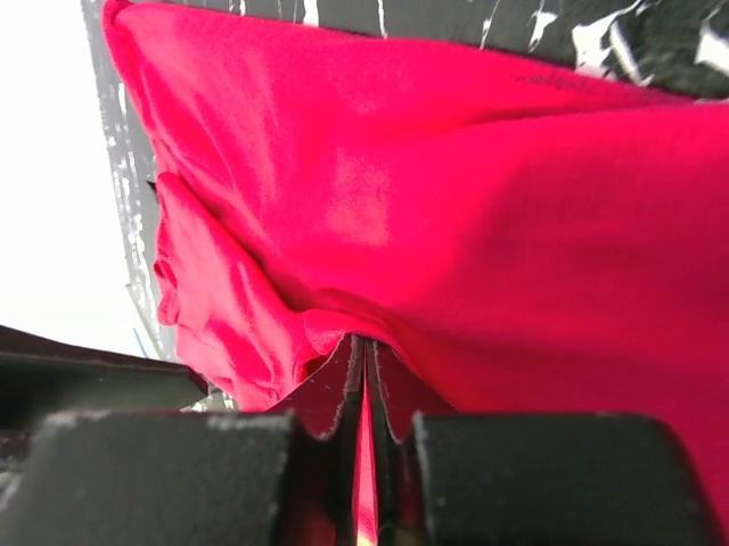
3D dist pixel (658, 284) to pixel (399, 272): 6.5 centimetres
distance from camera to pixel (165, 60): 22.2 centimetres
range to pixel (658, 284): 7.9 centimetres
depth to pixel (527, 258): 9.7 centimetres
pixel (471, 294) distance to camera: 10.9 centimetres
pixel (153, 174) farther than pixel (399, 272) by: 22.8 centimetres
